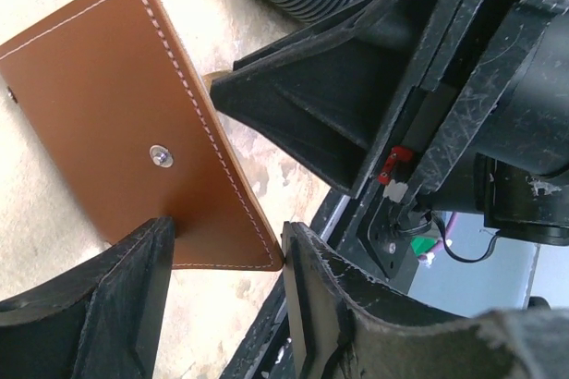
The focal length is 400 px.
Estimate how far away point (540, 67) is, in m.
0.118
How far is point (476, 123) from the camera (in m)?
0.121
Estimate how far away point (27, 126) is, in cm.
15.6
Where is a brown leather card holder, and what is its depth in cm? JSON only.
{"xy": [96, 69], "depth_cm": 12.5}
